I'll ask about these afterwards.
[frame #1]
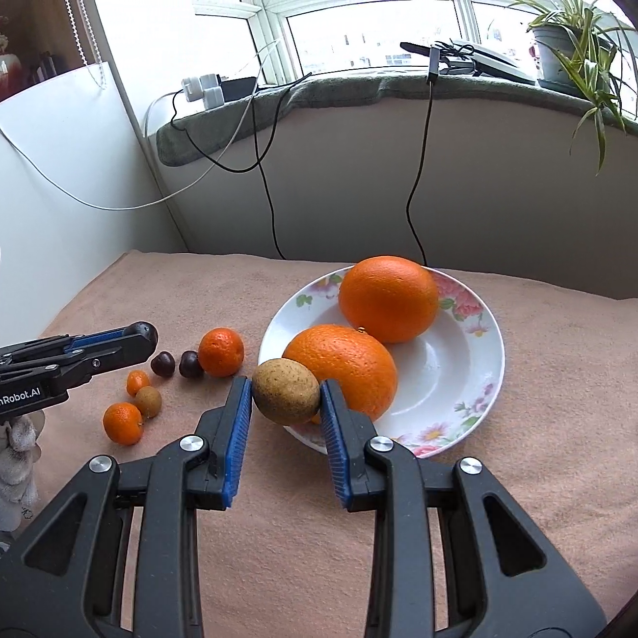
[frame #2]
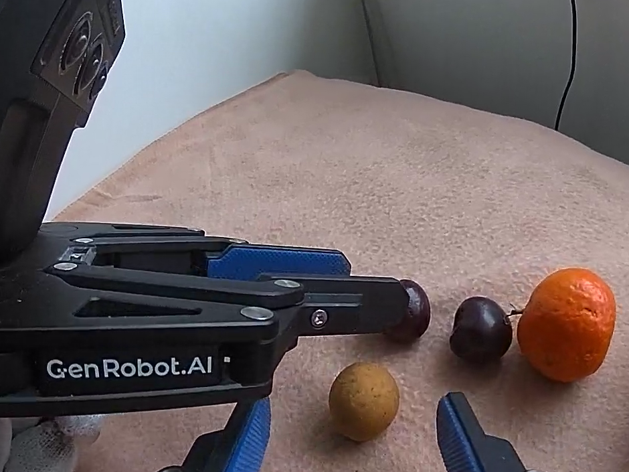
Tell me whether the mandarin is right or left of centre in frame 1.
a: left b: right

a

